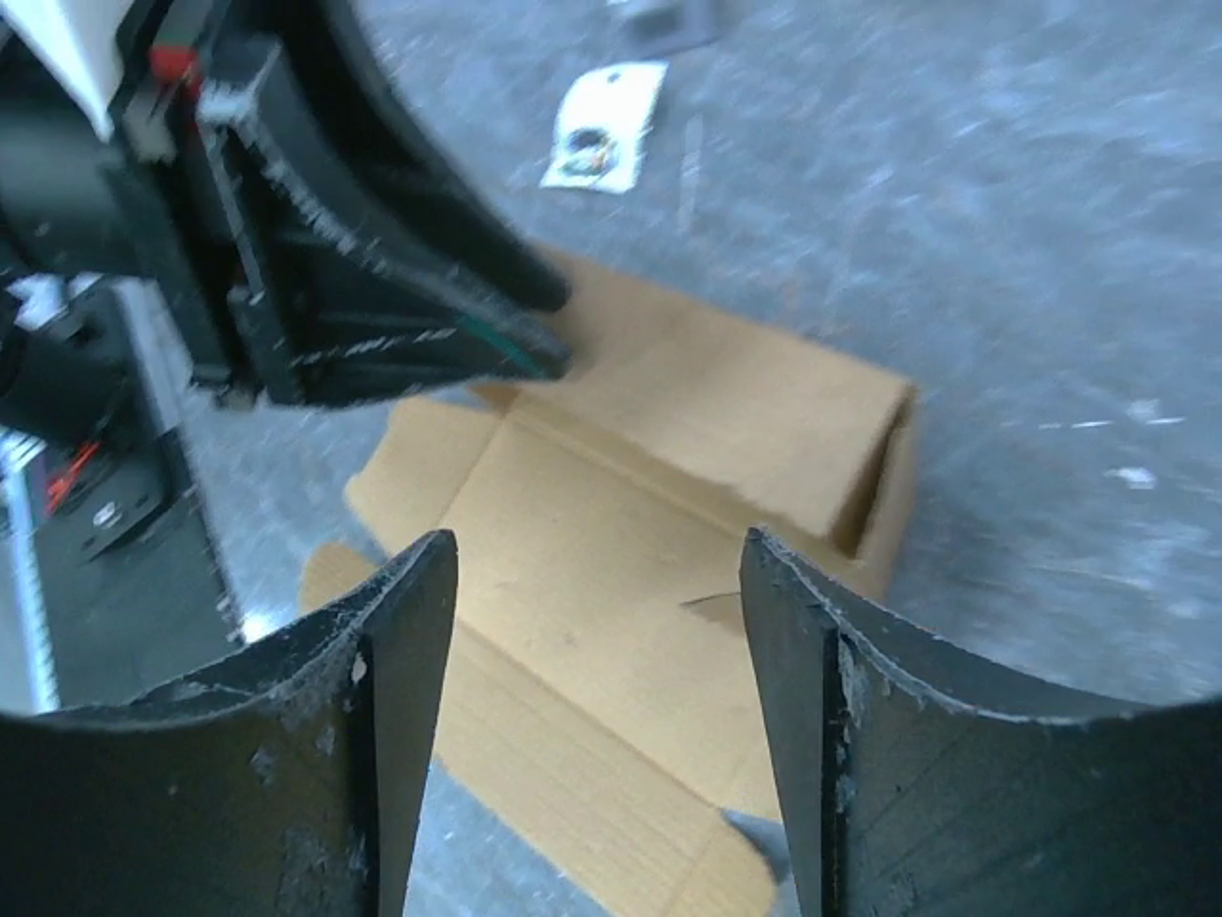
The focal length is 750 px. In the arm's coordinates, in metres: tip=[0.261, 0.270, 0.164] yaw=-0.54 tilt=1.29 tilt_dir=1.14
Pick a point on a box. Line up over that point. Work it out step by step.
Box: pixel (600, 497)
Spot straight below the gripper: (734, 650)
Offset right in the picture: about -0.052 m
Offset up in the picture: about 0.068 m
Picture right, in the arm's axes = (cos(yaw), sin(yaw)) = (cos(-0.54), sin(-0.54)) = (0.858, -0.514)
Picture up, in the arm's axes = (-sin(yaw), cos(yaw)) = (0.514, 0.858)
Move = offset right * picture right + offset up * picture up = -0.052 * (0.858, -0.514) + 0.068 * (0.514, 0.858) = (-0.010, 0.085) m
Target = tip + move = (0.261, 0.270) + (-0.010, 0.085) = (0.251, 0.355) m
Length of the move = sqrt((-0.010)^2 + 0.085^2) = 0.086 m
Already lined up (within 0.02 m)? 0.086 >= 0.02, so no
